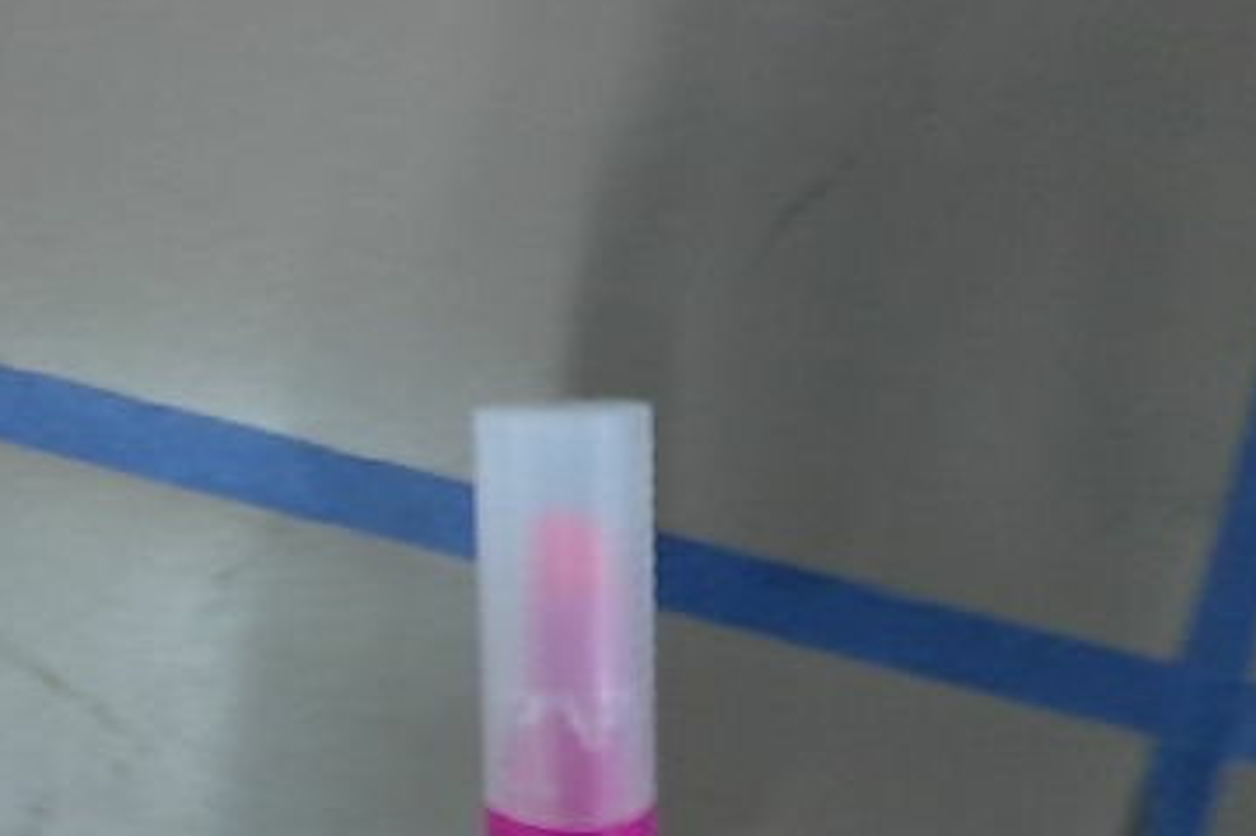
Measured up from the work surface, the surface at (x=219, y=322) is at 0.000 metres.
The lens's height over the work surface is 0.222 metres.
